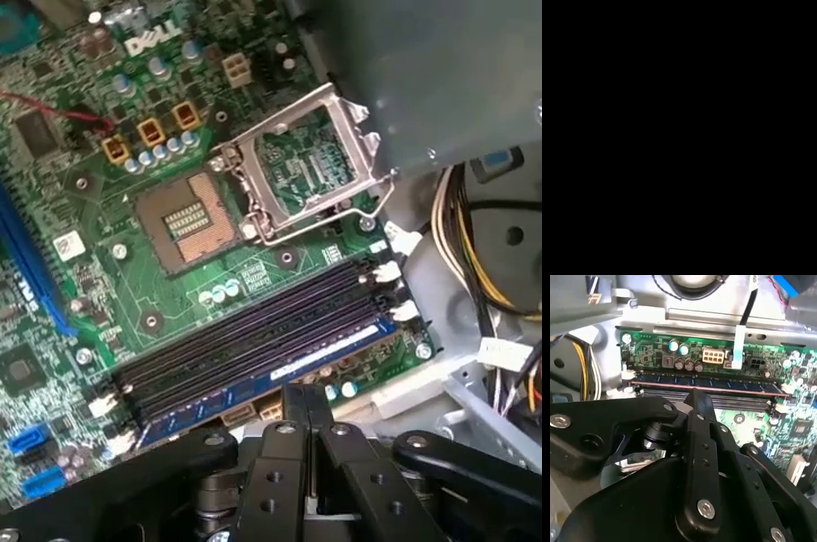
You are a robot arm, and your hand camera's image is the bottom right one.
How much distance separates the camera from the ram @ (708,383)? ~191 mm.
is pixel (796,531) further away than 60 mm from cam Yes.
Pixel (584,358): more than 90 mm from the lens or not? Yes.
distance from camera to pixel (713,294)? ~195 mm.
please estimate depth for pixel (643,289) ~194 mm.
